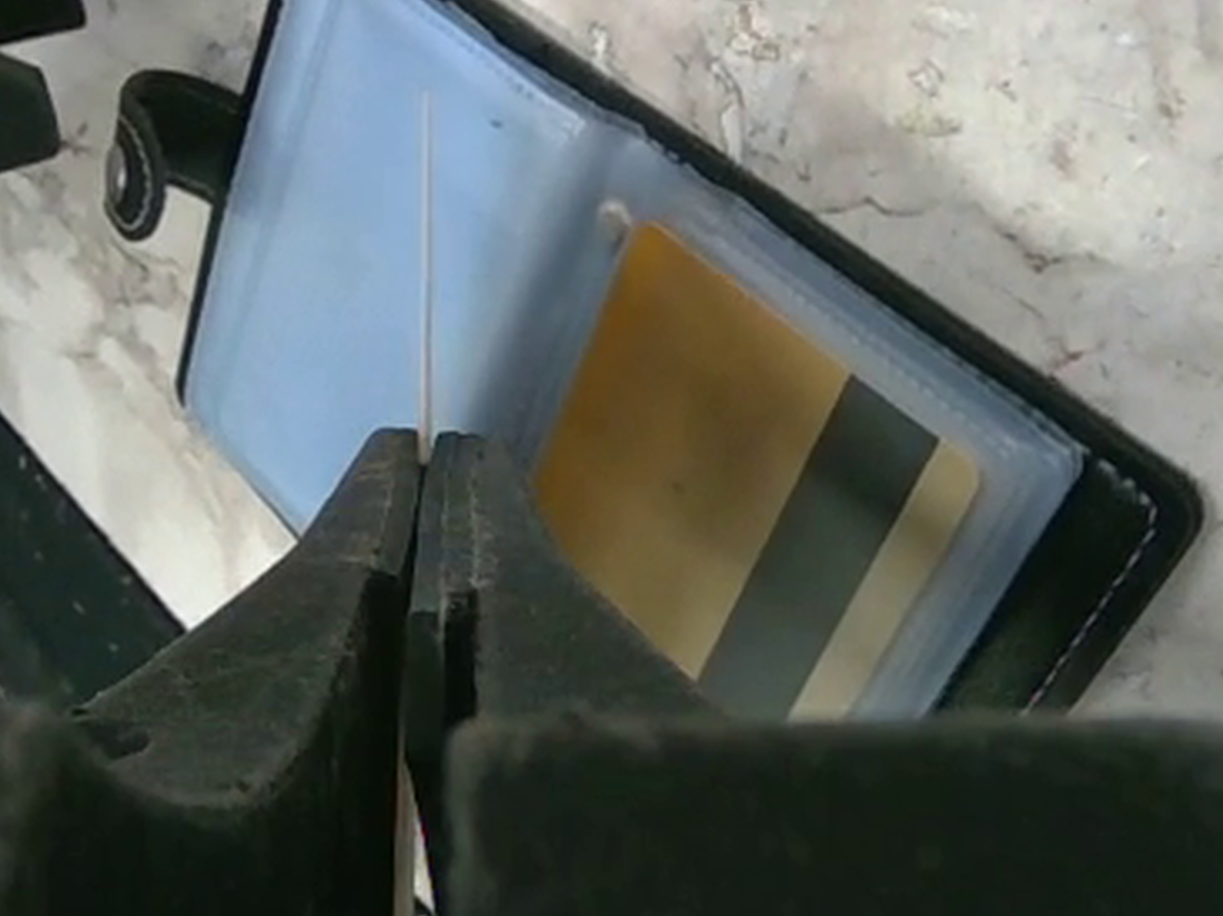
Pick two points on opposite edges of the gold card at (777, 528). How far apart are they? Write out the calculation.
Physical size ≈ 5.2 cm
Edges: (574, 379), (903, 620)
Size in the image = sqrt((903 - 574)^2 + (620 - 379)^2) = 408 px
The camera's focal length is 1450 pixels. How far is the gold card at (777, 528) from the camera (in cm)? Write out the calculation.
Depth = focal length * physical size / size in the image = 1450 * 5.2 / 408 = 18.5 cm
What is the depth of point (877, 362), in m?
0.16
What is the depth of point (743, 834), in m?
0.03
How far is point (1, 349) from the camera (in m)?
0.33
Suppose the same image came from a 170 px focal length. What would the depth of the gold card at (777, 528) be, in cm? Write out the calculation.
Depth = focal length * physical size / size in the image = 170 * 5.2 / 408 = 2.2 cm
